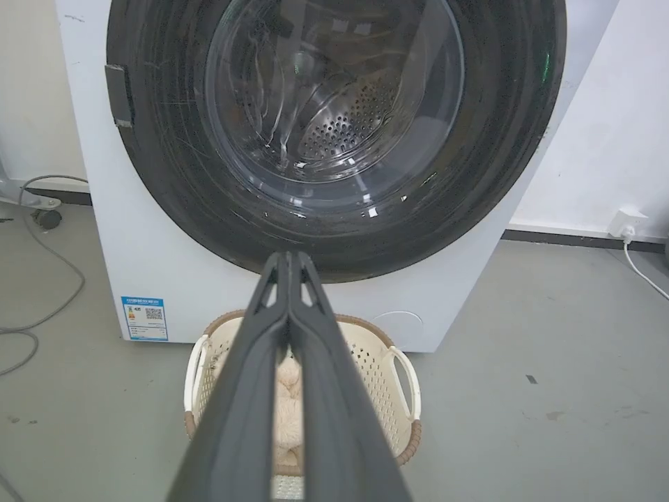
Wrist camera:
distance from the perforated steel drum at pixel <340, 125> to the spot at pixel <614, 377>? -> 84.3 cm
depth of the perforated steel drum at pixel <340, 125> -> 48.9 cm
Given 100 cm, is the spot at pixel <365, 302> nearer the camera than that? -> Yep
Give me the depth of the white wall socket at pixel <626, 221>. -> 126.1 cm
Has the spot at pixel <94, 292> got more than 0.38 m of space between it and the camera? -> Yep
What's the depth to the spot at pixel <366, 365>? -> 58.9 cm
